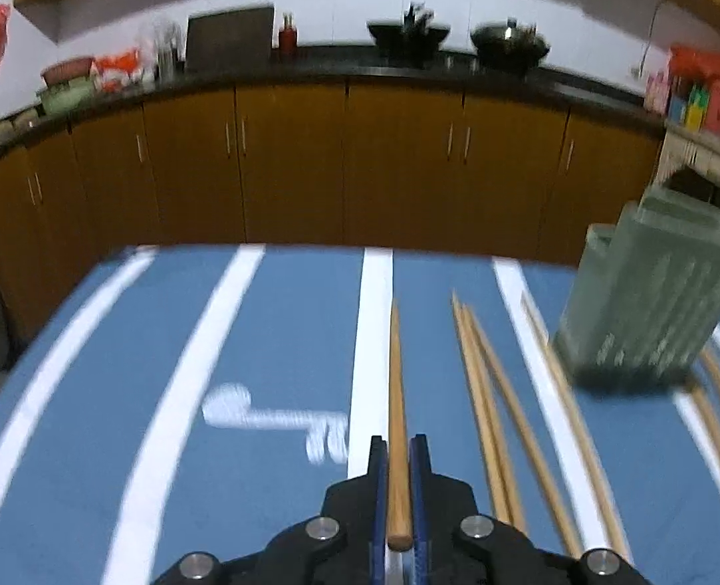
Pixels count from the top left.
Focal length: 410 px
the depth at the spot at pixel (506, 272) (centimeters)?
Answer:
39.7 centimetres
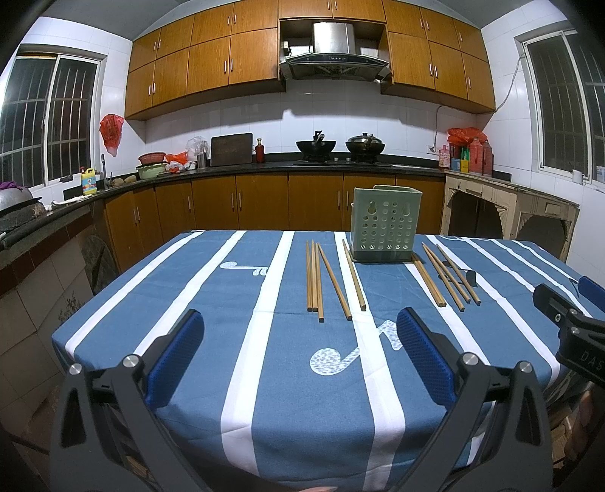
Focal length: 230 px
the depth at the spot at pixel (235, 98) (centimeters)?
Answer:
183.4 centimetres
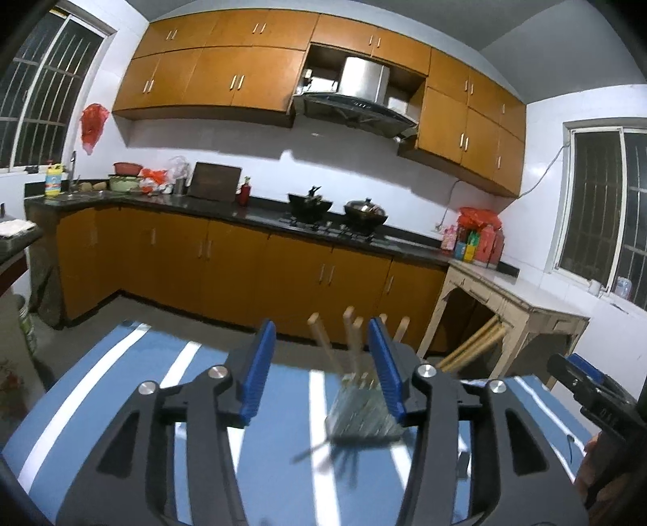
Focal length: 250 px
the depth at the spot at pixel (488, 240) (centimeters)?
Answer:
169.0 centimetres
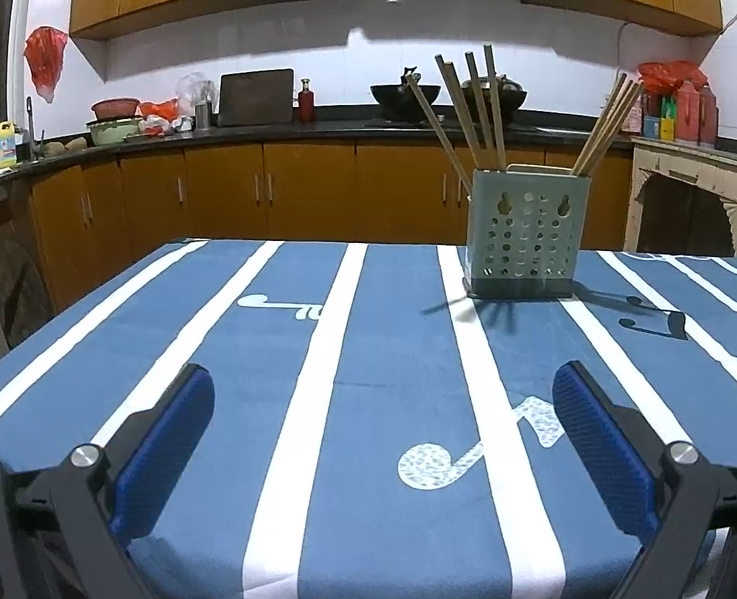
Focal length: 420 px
the depth at the spot at pixel (462, 327) (centimeters)?
Answer:
39.4 centimetres
